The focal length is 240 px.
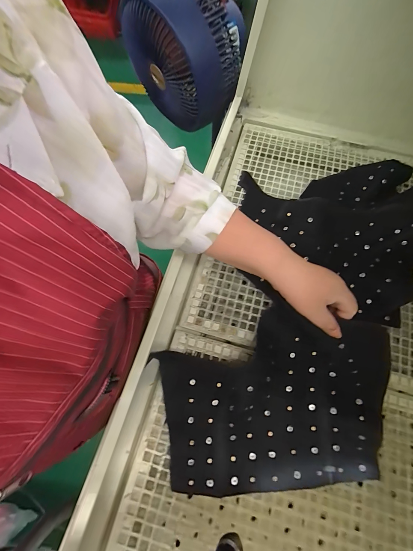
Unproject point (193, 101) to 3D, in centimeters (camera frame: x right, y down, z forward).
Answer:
(-2.3, -34.5, 45.6)

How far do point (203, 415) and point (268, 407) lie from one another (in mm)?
88

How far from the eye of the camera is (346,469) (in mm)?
304

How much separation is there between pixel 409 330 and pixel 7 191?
484 mm

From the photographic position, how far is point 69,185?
16.4 cm

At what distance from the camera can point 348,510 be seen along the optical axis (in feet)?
0.980

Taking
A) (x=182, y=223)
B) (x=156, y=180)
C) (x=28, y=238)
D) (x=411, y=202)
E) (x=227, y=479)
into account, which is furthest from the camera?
(x=411, y=202)

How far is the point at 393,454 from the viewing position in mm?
312

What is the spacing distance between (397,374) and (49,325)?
0.426 meters

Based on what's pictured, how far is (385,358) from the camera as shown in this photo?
0.321m

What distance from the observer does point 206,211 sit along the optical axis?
26.8 cm

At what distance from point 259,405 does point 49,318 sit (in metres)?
0.286

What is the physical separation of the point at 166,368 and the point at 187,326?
6.4 cm

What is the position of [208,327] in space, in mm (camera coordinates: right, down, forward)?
(5, 77, 375)

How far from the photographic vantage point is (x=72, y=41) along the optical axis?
5.73 inches

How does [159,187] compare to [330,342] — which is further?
[330,342]

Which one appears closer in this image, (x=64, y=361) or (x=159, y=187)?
(x=64, y=361)

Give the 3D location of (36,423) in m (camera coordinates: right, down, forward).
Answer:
(-0.120, 0.105, 0.190)

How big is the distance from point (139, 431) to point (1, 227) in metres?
0.312

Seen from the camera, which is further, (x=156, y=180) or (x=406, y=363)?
(x=406, y=363)

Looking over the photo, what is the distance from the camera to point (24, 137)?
5.46 inches

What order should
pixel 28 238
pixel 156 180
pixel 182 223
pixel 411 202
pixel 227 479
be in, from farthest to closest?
pixel 411 202
pixel 227 479
pixel 182 223
pixel 156 180
pixel 28 238

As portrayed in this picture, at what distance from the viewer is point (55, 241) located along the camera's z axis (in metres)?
0.149
